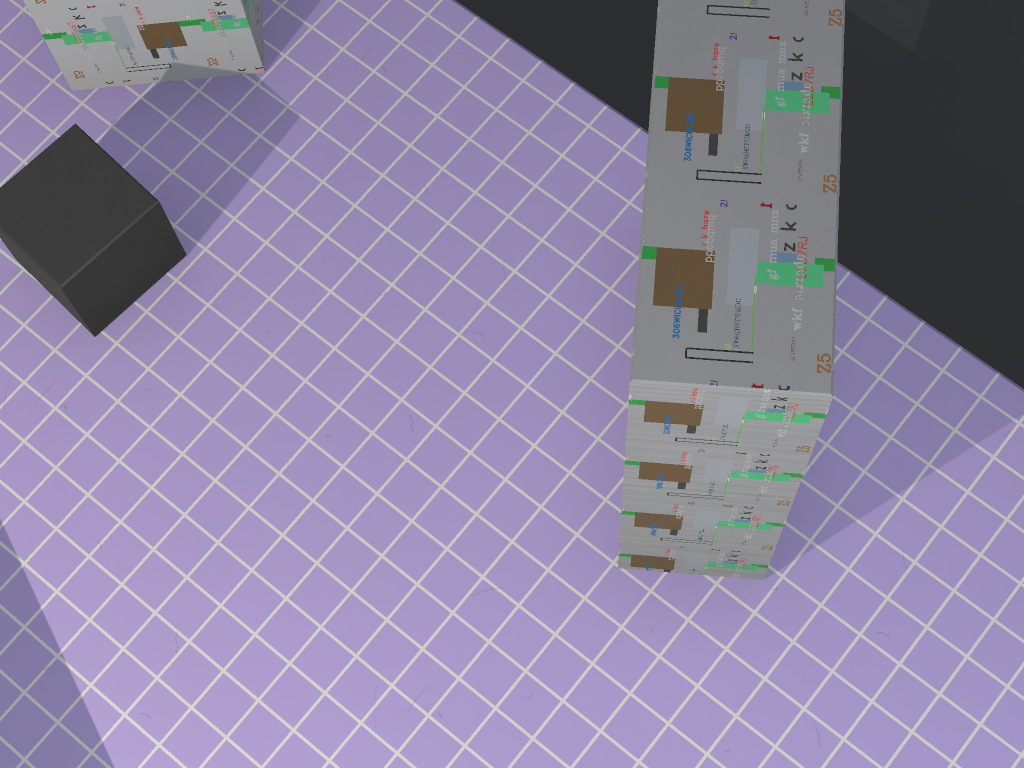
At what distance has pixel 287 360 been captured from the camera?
730mm

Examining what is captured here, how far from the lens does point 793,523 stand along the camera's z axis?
696mm

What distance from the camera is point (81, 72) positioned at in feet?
2.51

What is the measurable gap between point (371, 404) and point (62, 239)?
5.56 inches

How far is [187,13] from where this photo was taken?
731mm

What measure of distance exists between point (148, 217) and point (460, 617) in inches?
8.06

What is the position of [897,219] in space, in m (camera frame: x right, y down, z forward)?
(0.227, -0.097, 1.020)

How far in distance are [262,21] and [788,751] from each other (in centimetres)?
39.6

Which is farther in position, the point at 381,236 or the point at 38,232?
the point at 381,236

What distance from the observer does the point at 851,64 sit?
922 millimetres

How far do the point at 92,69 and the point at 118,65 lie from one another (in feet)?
0.04

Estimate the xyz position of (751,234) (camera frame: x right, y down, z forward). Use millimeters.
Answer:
(70, -44, 510)

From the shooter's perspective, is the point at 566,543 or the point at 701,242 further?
the point at 566,543

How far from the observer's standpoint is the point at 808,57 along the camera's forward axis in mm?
531

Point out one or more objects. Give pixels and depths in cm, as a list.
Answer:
- block (86, 229): 69.7 cm

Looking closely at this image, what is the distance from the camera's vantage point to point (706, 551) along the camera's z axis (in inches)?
25.84

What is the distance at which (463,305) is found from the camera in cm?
73.6
